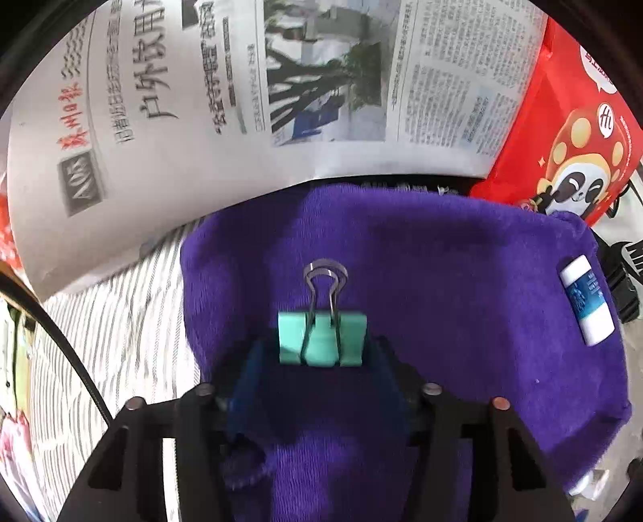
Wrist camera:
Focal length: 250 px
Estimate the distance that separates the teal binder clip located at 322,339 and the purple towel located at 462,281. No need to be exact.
96 mm
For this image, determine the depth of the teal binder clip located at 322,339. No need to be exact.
109 mm
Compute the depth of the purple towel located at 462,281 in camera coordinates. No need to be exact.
136 mm
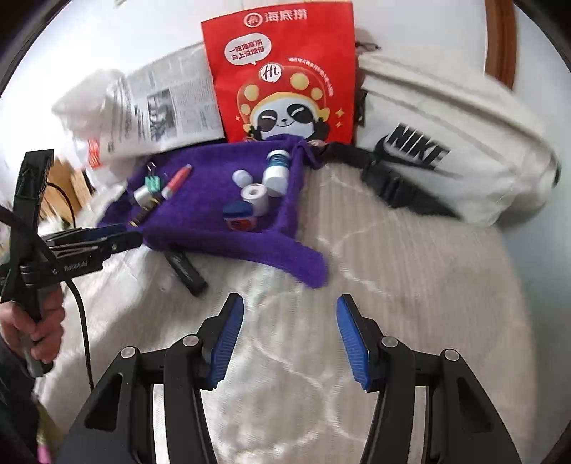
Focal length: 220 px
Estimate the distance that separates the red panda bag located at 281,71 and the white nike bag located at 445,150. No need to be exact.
254 mm
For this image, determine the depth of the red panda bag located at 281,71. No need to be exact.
256 mm
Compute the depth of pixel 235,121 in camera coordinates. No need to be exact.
331 mm
